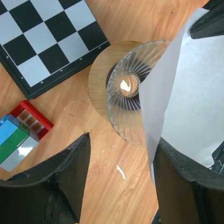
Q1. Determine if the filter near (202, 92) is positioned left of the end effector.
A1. no

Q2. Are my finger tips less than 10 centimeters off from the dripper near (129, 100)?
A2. yes

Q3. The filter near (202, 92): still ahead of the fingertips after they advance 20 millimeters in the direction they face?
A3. yes

